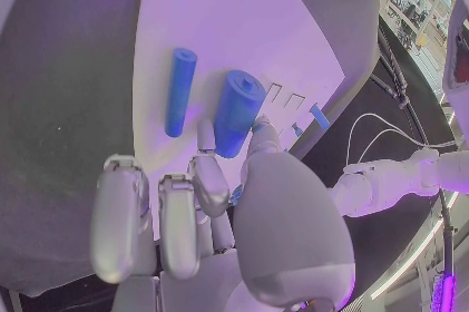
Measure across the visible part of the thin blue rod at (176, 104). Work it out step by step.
Actual size ≈ 4.9 cm
Opposite edges: (171, 136), (186, 49)
Apparent size = √((186 − 171)² + (136 − 49)²) = 88 px
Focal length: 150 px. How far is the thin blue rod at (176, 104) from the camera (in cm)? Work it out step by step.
Depth = focal length × actual size / apparent size = 150 × 4.9 / 88 = 8.4 cm
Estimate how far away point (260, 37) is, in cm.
9.9
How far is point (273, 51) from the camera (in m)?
0.116
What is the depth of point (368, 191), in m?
0.272
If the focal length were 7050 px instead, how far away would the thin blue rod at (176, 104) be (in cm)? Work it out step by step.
Depth = focal length × actual size / apparent size = 7050 × 4.9 / 88 = 392.6 cm
